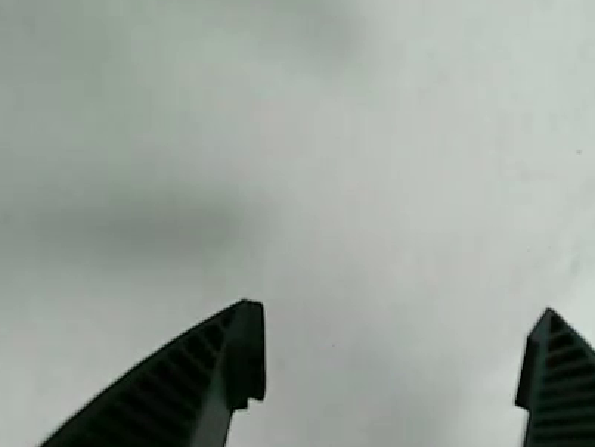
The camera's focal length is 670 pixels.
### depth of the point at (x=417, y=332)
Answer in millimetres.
187 millimetres

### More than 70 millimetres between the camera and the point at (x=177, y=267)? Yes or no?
yes

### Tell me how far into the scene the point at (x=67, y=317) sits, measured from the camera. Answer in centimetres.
18.1 centimetres

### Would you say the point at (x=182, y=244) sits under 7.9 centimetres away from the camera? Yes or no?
no

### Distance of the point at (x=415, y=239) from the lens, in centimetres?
17.4 centimetres

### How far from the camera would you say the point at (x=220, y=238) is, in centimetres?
17.2 centimetres

